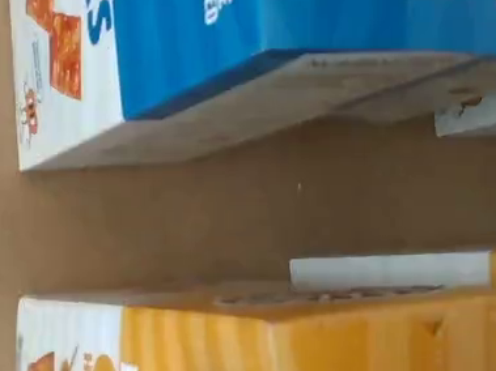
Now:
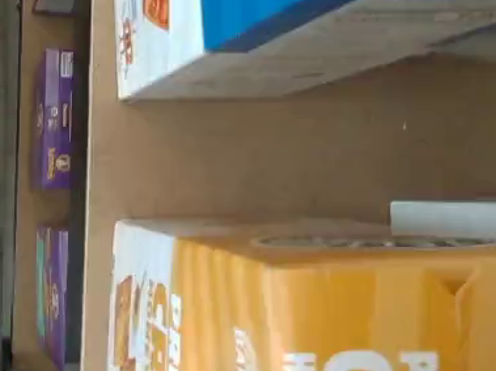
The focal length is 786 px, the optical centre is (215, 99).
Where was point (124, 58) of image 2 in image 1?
[27, 128]
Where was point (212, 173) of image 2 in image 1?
[117, 242]
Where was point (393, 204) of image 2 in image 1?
[292, 262]
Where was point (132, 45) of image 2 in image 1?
[37, 115]
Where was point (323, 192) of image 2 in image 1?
[227, 255]
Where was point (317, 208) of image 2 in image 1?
[221, 271]
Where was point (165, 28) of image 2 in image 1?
[77, 97]
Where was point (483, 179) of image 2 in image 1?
[374, 234]
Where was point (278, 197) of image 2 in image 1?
[183, 263]
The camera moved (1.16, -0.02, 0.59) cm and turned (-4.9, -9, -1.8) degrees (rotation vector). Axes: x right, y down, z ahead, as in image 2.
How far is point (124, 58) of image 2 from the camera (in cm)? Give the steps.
In image 1: (27, 128)
Lens distortion: small
Without the rotation = (27, 128) rotated by (4.9, 9, 1.8) degrees = (154, 57)
Disparity in x = 154 - 124 = 30 px
Pixels from centre = 154 - 215 = -61 px
Depth = (focal length · move right - pixels from centre · move ahead) / disparity = (786 · 1.16 - (-61) · 0.59) / 30 = (911.76 - (-35.99)) / 30 = 947.75 / 30 = 31.6 cm
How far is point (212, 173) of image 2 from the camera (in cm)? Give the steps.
In image 1: (117, 242)
Lens distortion: small
Without the rotation = (117, 242) rotated by (4.9, 9, 1.8) degrees = (238, 171)
Disparity in x = 238 - 212 = 26 px
Pixels from centre = 238 - 215 = 23 px
Depth = (focal length · move right - pixels from centre · move ahead) / disparity = (786 · 1.16 - 23 · 0.59) / 26 = (911.76 - 13.57) / 26 = 898.19 / 26 = 34.5 cm
